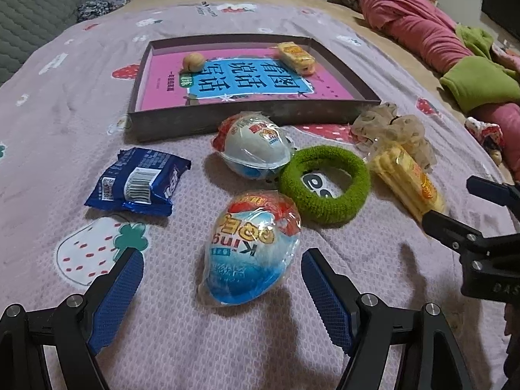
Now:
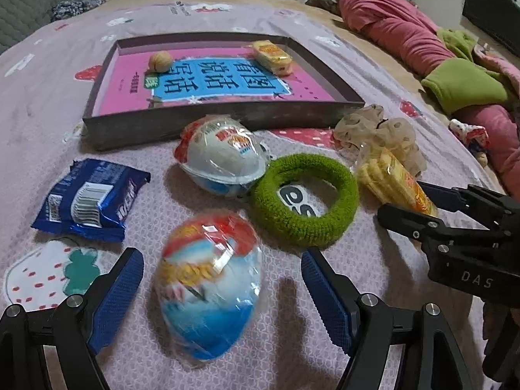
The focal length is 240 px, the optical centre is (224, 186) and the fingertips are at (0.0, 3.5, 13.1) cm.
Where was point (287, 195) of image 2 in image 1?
[309, 181]
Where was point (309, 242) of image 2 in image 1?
[326, 219]
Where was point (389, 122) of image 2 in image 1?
[401, 119]
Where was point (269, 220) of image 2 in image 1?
[293, 199]
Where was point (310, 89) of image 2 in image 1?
[331, 88]
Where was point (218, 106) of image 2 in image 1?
[248, 103]
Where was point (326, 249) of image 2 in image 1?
[340, 227]
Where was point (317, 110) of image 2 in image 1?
[337, 108]
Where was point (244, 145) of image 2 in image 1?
[272, 136]
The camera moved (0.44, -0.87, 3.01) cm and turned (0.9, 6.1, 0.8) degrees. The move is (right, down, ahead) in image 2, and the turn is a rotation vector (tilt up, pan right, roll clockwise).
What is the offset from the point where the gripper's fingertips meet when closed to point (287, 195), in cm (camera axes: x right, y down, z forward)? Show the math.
In image 1: (309, 181)
Lens distortion: small
Without the rotation = (309, 181) rotated by (-0.9, -6.1, -0.8) degrees = (281, 184)
Disparity in y = 184 − 195 = -11 px
Pixels from centre = 184 − 186 = -2 px
Depth = (focal length × move down − pixels from centre × move ahead) / disparity = (240 × (-0.87) − (-2) × 3.01) / (-11) = (-208.8 − (-6.02)) / (-11) = -202.78 / (-11) = 18.4 cm
Right of the camera = (x − centre x) × depth / focal length = (287 − 224) × 18.4 / 240 = 4.8 cm
Down from the camera = (y − centre y) × depth / focal length = (195 − 186) × 18.4 / 240 = 0.7 cm
From the fingertips = (right, down, depth) − fingertips = (4.8, 0.7, 18.4) − (0.0, 3.5, 13.1) = (4.8, -2.8, 5.3) cm
Would the fingertips close on that exact spot? no
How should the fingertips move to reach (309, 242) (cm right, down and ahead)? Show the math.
In image 1: (326, 219)
Lens distortion: small
Without the rotation = (326, 219) rotated by (-0.9, -6.1, -0.8) degrees = (298, 220)
Disparity in y = 220 − 242 = -22 px
Pixels from centre = 220 − 186 = 34 px
Depth = (focal length × move down − pixels from centre × move ahead) / disparity = (240 × (-0.87) − 34 × 3.01) / (-22) = (-208.8 − 102.34) / (-22) = -311.14 / (-22) = 14.1 cm
Right of the camera ≈ 5.3 cm
Down from the camera ≈ 3.5 cm
From the fingertips = (right, down, depth) − fingertips = (5.3, 3.5, 14.1) − (0.0, 3.5, 13.1) = (5.3, 0.0, 1.0) cm
Would the fingertips close on that exact spot? no
